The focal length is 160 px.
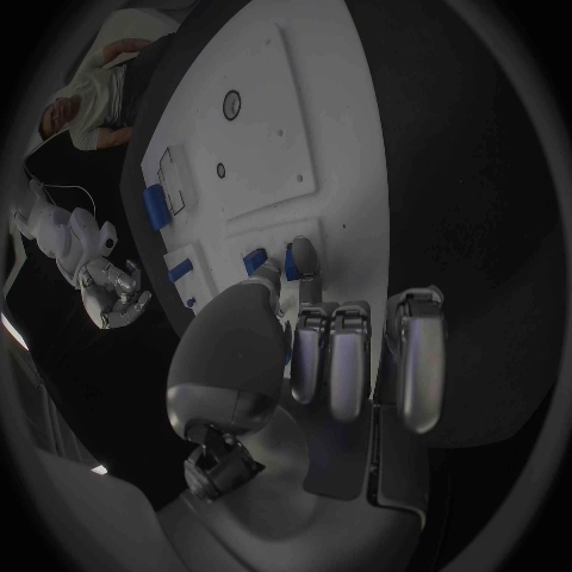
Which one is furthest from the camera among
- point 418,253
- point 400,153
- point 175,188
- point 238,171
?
point 175,188

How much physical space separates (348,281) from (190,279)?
25.3cm

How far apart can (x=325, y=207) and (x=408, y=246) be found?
69 millimetres

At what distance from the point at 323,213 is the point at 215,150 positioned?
0.117 metres

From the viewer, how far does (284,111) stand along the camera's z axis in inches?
3.47

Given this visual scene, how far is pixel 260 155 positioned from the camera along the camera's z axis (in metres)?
0.111

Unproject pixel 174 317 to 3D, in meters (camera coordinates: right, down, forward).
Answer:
(-0.426, 0.094, 0.508)

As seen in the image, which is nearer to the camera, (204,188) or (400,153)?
(400,153)

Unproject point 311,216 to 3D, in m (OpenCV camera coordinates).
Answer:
(0.018, -0.045, 0.124)

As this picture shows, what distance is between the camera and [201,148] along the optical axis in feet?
0.434

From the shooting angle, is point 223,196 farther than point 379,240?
Yes

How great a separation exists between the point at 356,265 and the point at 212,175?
0.156 metres

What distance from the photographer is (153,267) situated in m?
0.425

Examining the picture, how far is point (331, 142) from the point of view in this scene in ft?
0.303

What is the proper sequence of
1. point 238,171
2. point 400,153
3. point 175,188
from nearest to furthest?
point 400,153 → point 238,171 → point 175,188

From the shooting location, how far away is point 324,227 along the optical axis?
0.123m

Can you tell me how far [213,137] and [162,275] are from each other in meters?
0.420

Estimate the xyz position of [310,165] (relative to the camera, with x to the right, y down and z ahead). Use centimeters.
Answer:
(1.5, -6.7, 9.9)

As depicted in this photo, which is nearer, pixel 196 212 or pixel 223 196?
pixel 223 196

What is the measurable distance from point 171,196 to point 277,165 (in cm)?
17.4

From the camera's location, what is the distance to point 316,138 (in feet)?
0.314

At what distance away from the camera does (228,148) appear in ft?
0.393

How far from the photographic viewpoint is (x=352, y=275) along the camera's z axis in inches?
5.12
